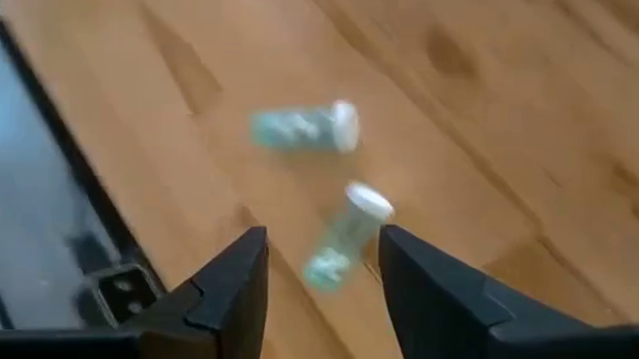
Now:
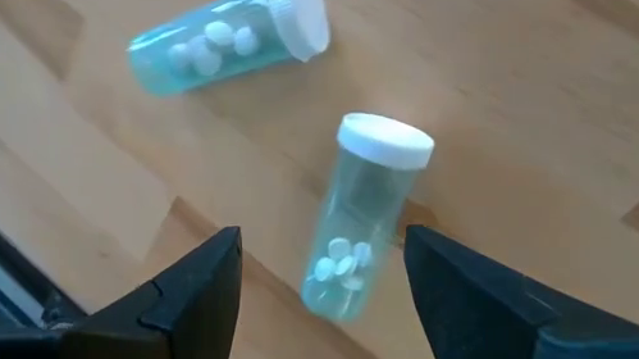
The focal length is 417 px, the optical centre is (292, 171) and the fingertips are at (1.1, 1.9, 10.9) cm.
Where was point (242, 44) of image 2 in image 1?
[313, 134]
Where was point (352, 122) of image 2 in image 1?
[357, 187]
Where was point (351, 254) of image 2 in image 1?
[336, 260]
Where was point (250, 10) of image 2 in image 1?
[322, 120]
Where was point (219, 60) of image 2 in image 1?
[298, 138]
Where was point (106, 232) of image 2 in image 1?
[185, 213]
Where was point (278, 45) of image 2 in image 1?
[330, 141]
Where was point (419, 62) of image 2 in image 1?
[397, 169]
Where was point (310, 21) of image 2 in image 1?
[350, 134]
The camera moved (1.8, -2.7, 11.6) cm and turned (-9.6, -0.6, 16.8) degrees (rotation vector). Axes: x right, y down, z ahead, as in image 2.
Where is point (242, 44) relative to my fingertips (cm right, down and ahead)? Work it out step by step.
Same point in image 1: (313, 134)
Lens distortion: small
Corrected for the turn = (313, 134) rotated by (9.6, 0.6, -16.8) degrees = (296, 57)
Disparity in x = 296 - 242 = 54 px
Pixels from centre = 296 - 292 = 4 px
Depth = (focal length * move right - pixels from centre * move ahead) / disparity = (417 * 1.8 - 4 * 11.6) / 54 = (750.6 - 46.4) / 54 = 704.2 / 54 = 13.0 cm
Right of the camera = (x - centre x) * depth / focal length = (242 - 292) * 13.0 / 417 = -1.6 cm
Down from the camera = (y - centre y) * depth / focal length = (44 - 171) * 13.0 / 417 = -4.0 cm
From the fingertips = (right, down, depth) - fingertips = (-1.6, -4.0, 13.0) - (1.1, 1.9, 10.9) = (-2.7, -5.9, 2.1) cm
Between the fingers? no
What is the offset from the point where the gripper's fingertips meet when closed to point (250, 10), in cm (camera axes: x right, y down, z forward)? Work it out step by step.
Same point in image 1: (322, 120)
Lens distortion: small
Corrected for the turn = (322, 120) rotated by (9.6, 0.6, -16.8) degrees = (300, 40)
Disparity in x = 300 - 250 = 50 px
Pixels from centre = 300 - 292 = 8 px
Depth = (focal length * move right - pixels from centre * move ahead) / disparity = (417 * 1.8 - 8 * 11.6) / 50 = (750.6 - 92.8) / 50 = 657.8 / 50 = 13.2 cm
Right of the camera = (x - centre x) * depth / focal length = (250 - 292) * 13.2 / 417 = -1.3 cm
Down from the camera = (y - centre y) * depth / focal length = (10 - 171) * 13.2 / 417 = -5.1 cm
From the fingertips = (right, down, depth) - fingertips = (-1.3, -5.1, 13.2) - (1.1, 1.9, 10.9) = (-2.4, -7.0, 2.3) cm
Between the fingers? no
